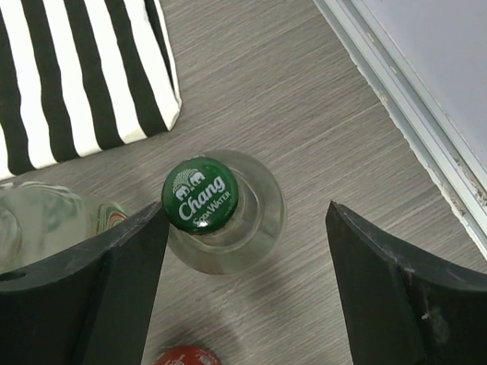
- lateral correction for the green cap: left
- the striped cloth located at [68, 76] horizontal side vs hand: left
